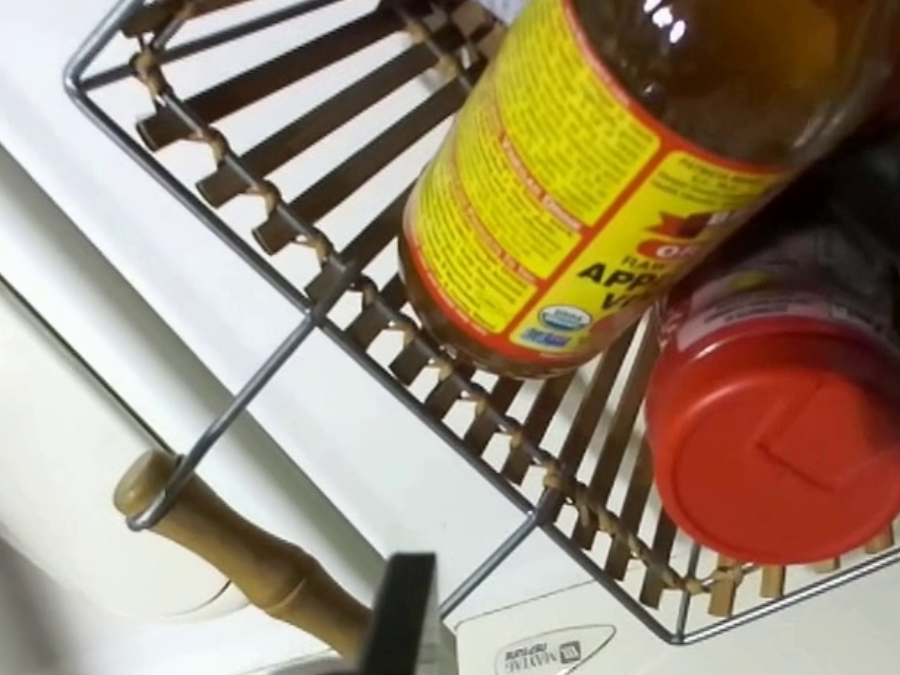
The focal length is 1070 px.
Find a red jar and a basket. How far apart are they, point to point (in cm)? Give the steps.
Red jar: pixel (786, 437), depth ≈ 23.9 cm
Basket: pixel (296, 232), depth ≈ 29.0 cm
Difference in the image plane ≈ 13.3 cm
Depth difference = 29.0 − 23.9 = 5.1 cm
Total distance = √(difference in the image plane² + depth difference²) = √(13.3² + 5.1²) = 14.2 cm
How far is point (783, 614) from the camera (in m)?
0.447
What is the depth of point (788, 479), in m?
0.245
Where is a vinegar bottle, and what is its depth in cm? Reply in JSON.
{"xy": [581, 174], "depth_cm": 22.5}
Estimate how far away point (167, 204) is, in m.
0.396
